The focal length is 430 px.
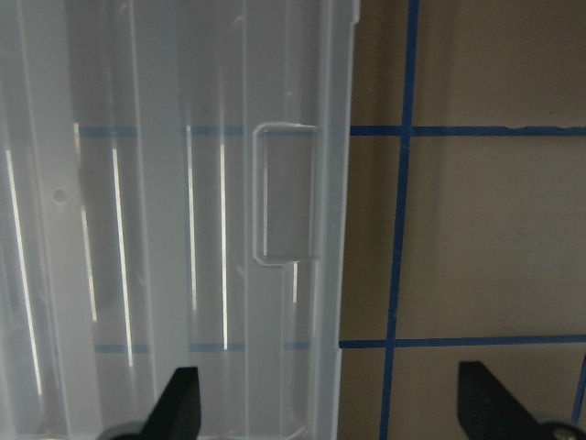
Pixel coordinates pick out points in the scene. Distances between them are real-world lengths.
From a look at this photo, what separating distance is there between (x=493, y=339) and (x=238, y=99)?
1.294 feet

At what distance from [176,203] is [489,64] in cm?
34.5

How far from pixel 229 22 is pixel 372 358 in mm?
393

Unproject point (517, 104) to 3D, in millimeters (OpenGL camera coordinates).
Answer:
(227, 118, -433)

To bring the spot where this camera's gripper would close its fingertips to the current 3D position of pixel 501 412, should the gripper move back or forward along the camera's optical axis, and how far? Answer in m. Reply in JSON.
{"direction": "back", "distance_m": 0.046}

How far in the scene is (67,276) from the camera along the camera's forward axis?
45.5 centimetres

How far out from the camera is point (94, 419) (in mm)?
501

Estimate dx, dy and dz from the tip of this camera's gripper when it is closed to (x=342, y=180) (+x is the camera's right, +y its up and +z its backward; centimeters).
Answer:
(2.1, 8.5, -12.7)

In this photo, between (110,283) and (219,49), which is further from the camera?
(110,283)

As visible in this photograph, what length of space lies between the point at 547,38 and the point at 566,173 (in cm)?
14.0

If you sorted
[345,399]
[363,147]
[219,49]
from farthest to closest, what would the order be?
[345,399], [363,147], [219,49]

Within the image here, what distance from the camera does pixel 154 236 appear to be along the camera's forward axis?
45.1 cm

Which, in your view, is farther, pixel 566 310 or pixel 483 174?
pixel 566 310

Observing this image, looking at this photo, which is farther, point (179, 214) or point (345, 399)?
point (345, 399)

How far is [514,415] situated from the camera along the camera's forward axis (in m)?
0.111

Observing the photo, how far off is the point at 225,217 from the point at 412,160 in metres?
0.204

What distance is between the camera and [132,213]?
0.444 m

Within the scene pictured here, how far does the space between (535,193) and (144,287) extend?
0.434 meters

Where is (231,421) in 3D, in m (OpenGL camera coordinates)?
(-0.076, -0.241, -0.511)

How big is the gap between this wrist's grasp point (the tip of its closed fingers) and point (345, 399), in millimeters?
386

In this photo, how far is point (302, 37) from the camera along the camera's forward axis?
410mm

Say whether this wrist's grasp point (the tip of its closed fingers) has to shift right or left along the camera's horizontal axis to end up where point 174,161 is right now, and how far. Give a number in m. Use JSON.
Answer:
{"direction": "left", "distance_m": 0.134}

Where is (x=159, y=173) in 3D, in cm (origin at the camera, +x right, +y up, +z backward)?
(-13.8, 4.7, -43.5)

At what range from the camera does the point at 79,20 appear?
39.8 centimetres

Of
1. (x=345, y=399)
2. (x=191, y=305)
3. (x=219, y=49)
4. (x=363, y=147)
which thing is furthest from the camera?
(x=345, y=399)

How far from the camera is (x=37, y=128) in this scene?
1.370ft

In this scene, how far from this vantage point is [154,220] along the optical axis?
1.467 feet
